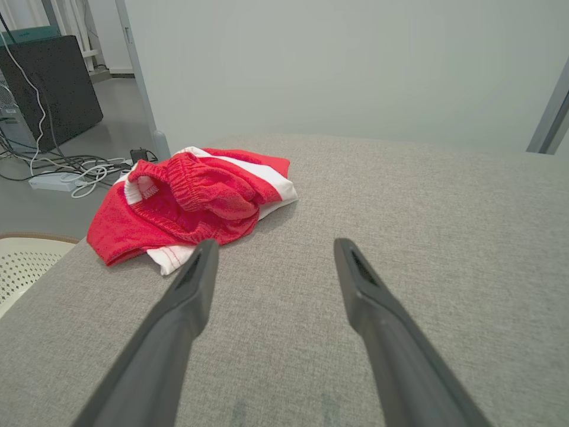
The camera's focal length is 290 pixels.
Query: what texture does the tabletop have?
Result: fine grey speckle
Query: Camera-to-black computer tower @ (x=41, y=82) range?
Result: 46.1 inches.
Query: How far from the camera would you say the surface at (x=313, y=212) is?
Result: 11.0 inches.
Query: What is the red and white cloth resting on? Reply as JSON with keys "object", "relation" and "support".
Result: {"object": "red and white cloth", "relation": "on", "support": "grey table surface"}
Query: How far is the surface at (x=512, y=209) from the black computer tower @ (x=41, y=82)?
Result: 63.0 inches.
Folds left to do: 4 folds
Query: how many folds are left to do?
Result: 4 folds
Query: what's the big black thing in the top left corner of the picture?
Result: It's a black box-shaped case that looks like a computer tower.
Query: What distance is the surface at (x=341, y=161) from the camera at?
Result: 14.7 inches.
